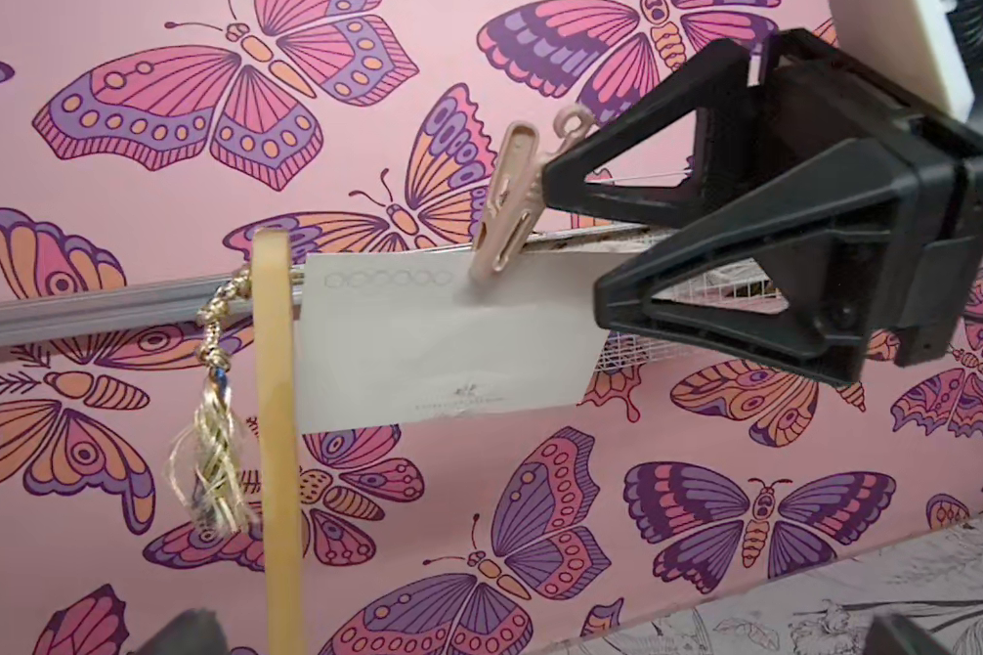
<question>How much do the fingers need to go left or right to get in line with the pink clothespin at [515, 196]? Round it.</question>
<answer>0.01m to the left, approximately.</answer>
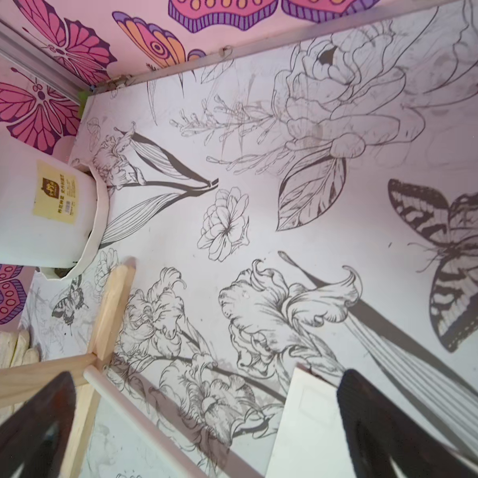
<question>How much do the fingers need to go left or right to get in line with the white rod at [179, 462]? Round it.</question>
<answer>0.02m to the left, approximately.</answer>
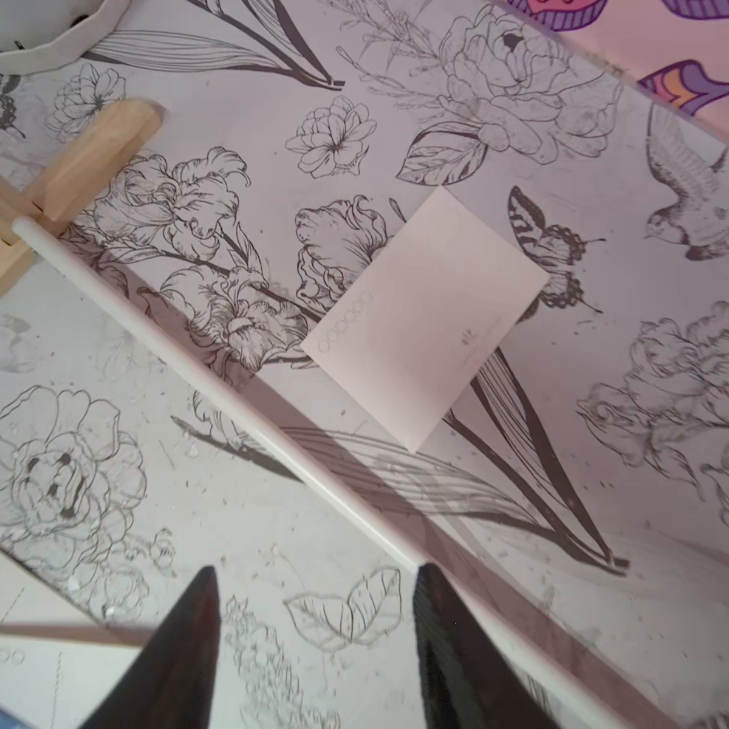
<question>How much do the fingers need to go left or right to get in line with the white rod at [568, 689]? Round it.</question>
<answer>0.12m to the right, approximately.</answer>
